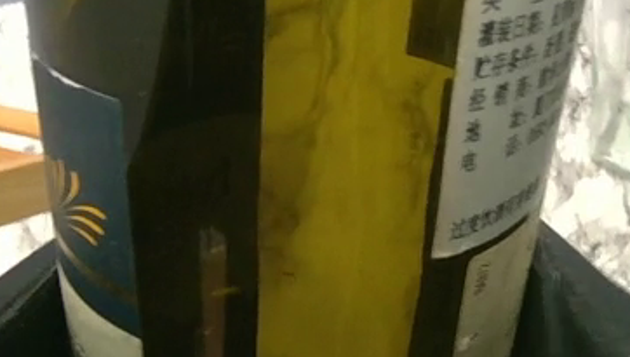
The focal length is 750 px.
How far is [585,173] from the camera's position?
0.441 meters

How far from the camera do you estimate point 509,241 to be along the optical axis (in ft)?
0.295

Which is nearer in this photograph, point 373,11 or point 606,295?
point 373,11

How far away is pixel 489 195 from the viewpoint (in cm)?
8.3

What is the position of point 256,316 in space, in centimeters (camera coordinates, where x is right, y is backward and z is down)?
(-0.6, -8.3, 1.5)

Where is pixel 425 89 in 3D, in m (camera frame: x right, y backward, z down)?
(0.011, -0.073, -0.009)

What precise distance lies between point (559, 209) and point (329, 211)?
38.2 cm

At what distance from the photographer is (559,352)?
3.44 inches

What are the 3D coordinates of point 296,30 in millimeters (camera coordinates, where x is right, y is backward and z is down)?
(-2, -69, -14)

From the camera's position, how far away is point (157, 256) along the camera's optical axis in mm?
81

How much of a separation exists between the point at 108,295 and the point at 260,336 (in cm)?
1.8

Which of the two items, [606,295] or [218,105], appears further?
[606,295]

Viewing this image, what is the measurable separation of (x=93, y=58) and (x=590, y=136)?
1.368ft

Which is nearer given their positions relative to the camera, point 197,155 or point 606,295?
point 197,155

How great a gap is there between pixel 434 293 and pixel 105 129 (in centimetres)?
4.0

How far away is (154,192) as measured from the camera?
7.8 cm

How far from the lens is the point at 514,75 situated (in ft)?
0.250

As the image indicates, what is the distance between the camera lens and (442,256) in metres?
0.084

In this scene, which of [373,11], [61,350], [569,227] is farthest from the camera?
[569,227]

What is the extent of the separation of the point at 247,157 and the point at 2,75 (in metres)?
0.624

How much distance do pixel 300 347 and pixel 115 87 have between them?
0.114ft

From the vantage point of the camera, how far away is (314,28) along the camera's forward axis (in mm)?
69

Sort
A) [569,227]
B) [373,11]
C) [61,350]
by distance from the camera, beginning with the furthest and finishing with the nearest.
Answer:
1. [569,227]
2. [61,350]
3. [373,11]
